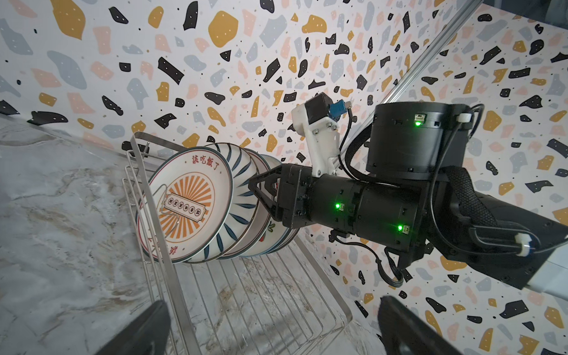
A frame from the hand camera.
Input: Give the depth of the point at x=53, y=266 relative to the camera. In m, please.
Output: That's 0.235 m.
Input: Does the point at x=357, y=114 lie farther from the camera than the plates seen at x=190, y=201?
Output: yes
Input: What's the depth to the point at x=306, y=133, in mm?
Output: I'd say 260 mm.
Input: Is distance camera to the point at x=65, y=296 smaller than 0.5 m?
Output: yes
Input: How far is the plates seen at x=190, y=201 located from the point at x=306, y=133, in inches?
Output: Somewhere around 8.4 in.
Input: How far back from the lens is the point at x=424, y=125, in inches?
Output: Roughly 7.0 in.
